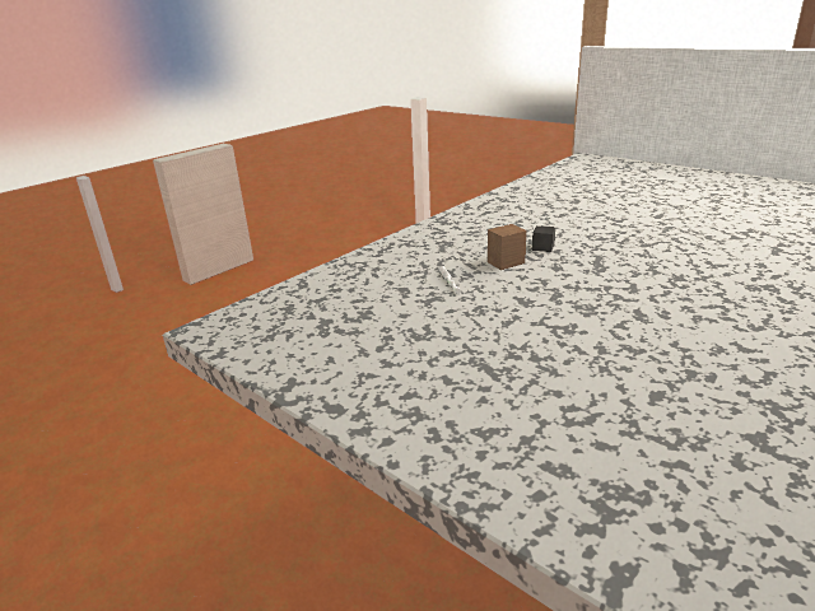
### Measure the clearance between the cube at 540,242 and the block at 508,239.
3.2 cm

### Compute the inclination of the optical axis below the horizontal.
28°

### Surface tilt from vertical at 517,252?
0°

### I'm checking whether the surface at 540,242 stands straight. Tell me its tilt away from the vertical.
0°

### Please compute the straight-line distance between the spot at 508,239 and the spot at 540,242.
7.2 cm

